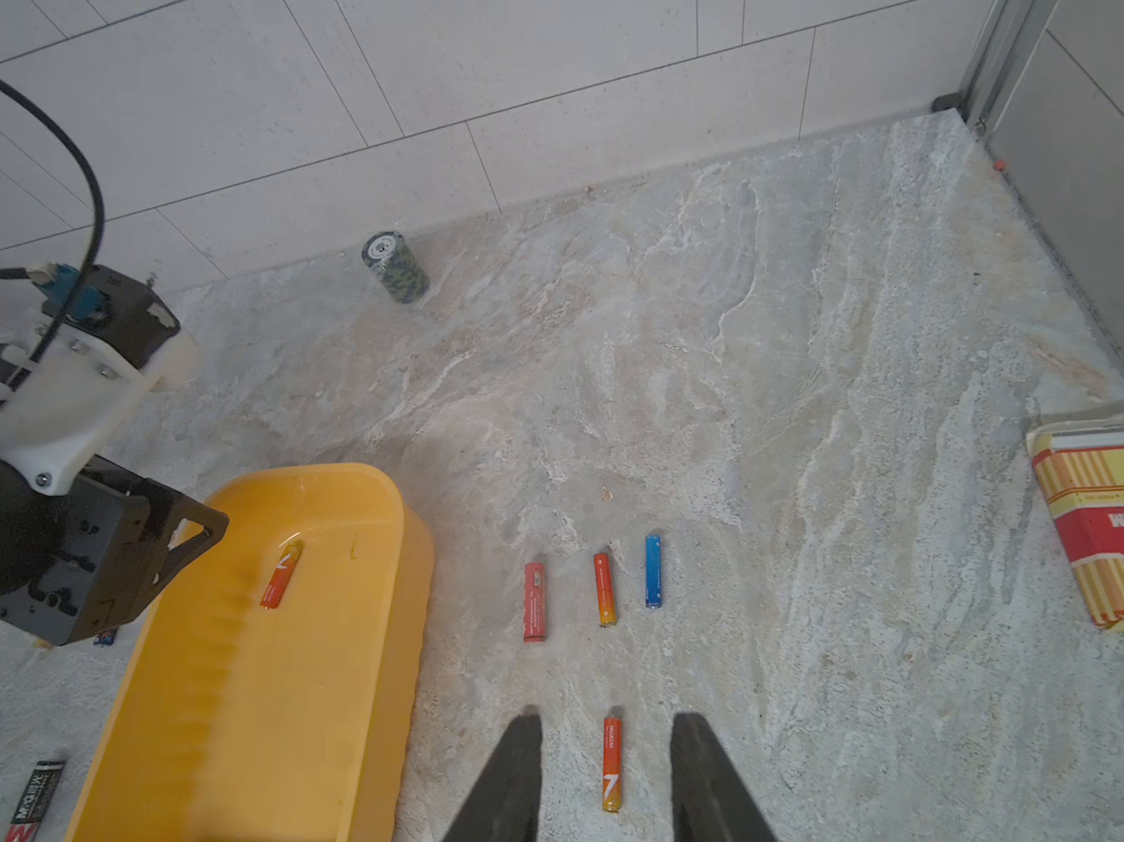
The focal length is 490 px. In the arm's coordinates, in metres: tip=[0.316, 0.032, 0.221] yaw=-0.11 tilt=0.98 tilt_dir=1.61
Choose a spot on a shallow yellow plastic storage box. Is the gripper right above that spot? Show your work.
Shallow yellow plastic storage box: at (248, 761)
Spot straight below the gripper: (682, 741)
Error right in the image ≈ -0.287 m
Error up in the image ≈ -0.015 m
Image right, in the arm's axes = (cos(yaw), sin(yaw)) = (cos(-0.11), sin(-0.11)) = (0.994, -0.110)
Image up, in the arm's axes = (-sin(yaw), cos(yaw)) = (0.110, 0.994)
Move = error right × image right + error up × image up = -0.287 × (0.994, -0.110) + (-0.015) × (0.110, 0.994) = (-0.287, 0.017) m
Goal = tip + move = (0.316, 0.032) + (-0.287, 0.017) = (0.029, 0.049) m
Length of the move = √((-0.287)² + 0.017²) = 0.288 m
Lined up (within 0.02 m)? 0.288 ≥ 0.02, so no
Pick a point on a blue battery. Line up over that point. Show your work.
Blue battery: at (652, 538)
Spot straight below the gripper: (682, 741)
Error right in the image ≈ -0.012 m
Error up in the image ≈ 0.110 m
Image right, in the arm's axes = (cos(yaw), sin(yaw)) = (cos(-0.11), sin(-0.11)) = (0.994, -0.110)
Image up, in the arm's axes = (-sin(yaw), cos(yaw)) = (0.110, 0.994)
Move = error right × image right + error up × image up = -0.012 × (0.994, -0.110) + 0.110 × (0.110, 0.994) = (0.000, 0.111) m
Goal = tip + move = (0.316, 0.032) + (0.000, 0.111) = (0.316, 0.143) m
Length of the move = √(0.000² + 0.111²) = 0.111 m
Lined up before moving (within 0.02 m)? 0.111 ≥ 0.02, so no
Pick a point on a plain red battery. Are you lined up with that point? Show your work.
Plain red battery: at (532, 569)
Spot straight below the gripper: (682, 741)
Error right in the image ≈ -0.094 m
Error up in the image ≈ 0.094 m
Image right, in the arm's axes = (cos(yaw), sin(yaw)) = (cos(-0.11), sin(-0.11)) = (0.994, -0.110)
Image up, in the arm's axes = (-sin(yaw), cos(yaw)) = (0.110, 0.994)
Move = error right × image right + error up × image up = -0.094 × (0.994, -0.110) + 0.094 × (0.110, 0.994) = (-0.083, 0.104) m
Goal = tip + move = (0.316, 0.032) + (-0.083, 0.104) = (0.233, 0.136) m
Length of the move = √((-0.083)² + 0.104²) = 0.133 m
Lined up (within 0.02 m)? 0.133 ≥ 0.02, so no
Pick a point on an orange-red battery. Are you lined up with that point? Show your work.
Orange-red battery: at (599, 560)
Spot straight below the gripper: (682, 741)
Error right in the image ≈ -0.048 m
Error up in the image ≈ 0.098 m
Image right, in the arm's axes = (cos(yaw), sin(yaw)) = (cos(-0.11), sin(-0.11)) = (0.994, -0.110)
Image up, in the arm's axes = (-sin(yaw), cos(yaw)) = (0.110, 0.994)
Move = error right × image right + error up × image up = -0.048 × (0.994, -0.110) + 0.098 × (0.110, 0.994) = (-0.037, 0.103) m
Goal = tip + move = (0.316, 0.032) + (-0.037, 0.103) = (0.279, 0.135) m
Length of the move = √((-0.037)² + 0.103²) = 0.109 m
Lined up (within 0.02 m)? 0.109 ≥ 0.02, so no
